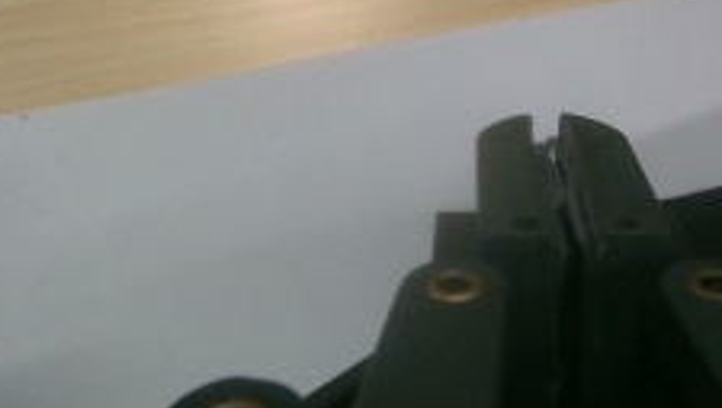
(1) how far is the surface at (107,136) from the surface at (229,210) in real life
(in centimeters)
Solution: Just about 5.2 cm.
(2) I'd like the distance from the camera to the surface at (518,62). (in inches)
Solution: It's roughly 11.5 in from the lens.
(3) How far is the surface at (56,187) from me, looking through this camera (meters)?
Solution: Approximately 0.243 m.
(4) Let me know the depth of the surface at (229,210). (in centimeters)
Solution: 24.3 cm or so.
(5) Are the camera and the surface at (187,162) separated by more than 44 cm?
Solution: No.
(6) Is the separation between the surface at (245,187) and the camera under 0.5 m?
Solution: Yes.
